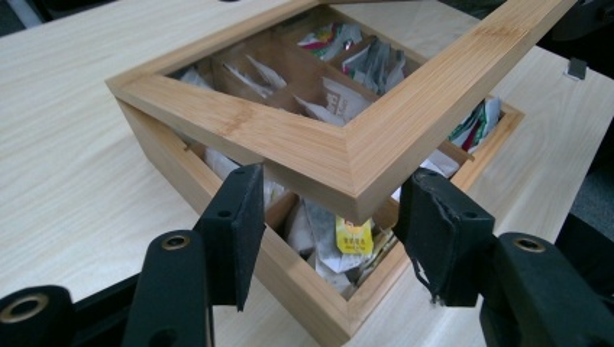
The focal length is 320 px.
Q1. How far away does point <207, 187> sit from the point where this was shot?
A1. Roughly 191mm from the viewpoint.

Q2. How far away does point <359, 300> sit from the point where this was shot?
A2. Roughly 160mm from the viewpoint.

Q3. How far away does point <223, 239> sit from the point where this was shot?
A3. Roughly 71mm from the viewpoint.

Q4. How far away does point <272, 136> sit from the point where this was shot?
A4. Roughly 120mm from the viewpoint.

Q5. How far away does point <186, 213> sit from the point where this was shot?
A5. Roughly 262mm from the viewpoint.

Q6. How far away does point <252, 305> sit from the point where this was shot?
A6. Roughly 224mm from the viewpoint.

